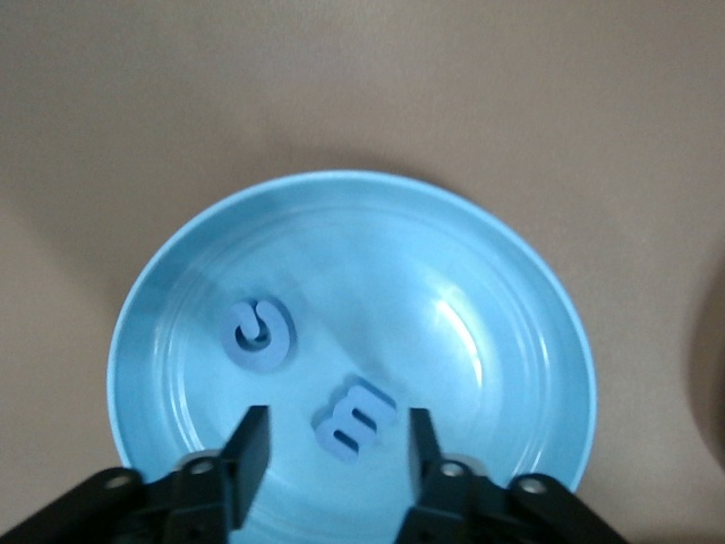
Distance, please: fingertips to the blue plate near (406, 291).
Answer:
6.5 centimetres
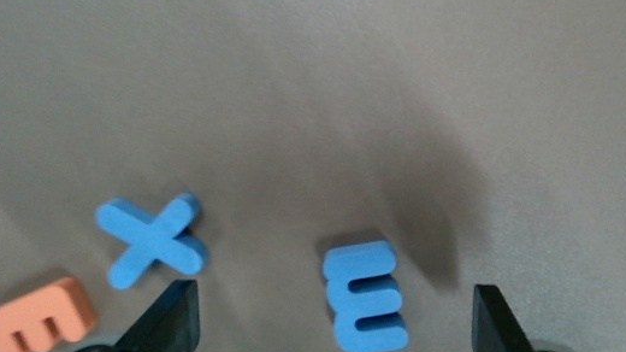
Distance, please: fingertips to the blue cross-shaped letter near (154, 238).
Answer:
6.6 centimetres
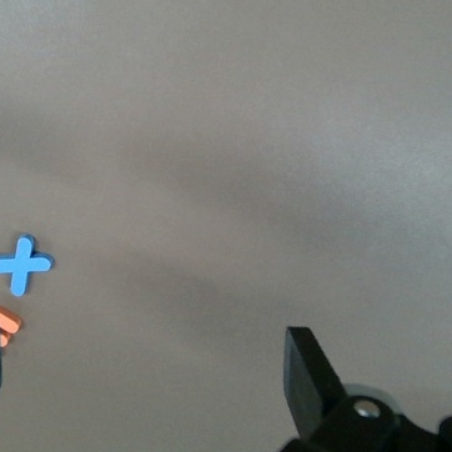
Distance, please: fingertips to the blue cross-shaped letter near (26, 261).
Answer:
15.3 centimetres
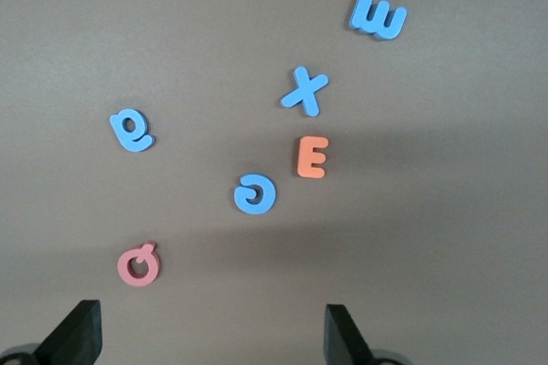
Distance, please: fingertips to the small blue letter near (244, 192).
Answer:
14.4 centimetres
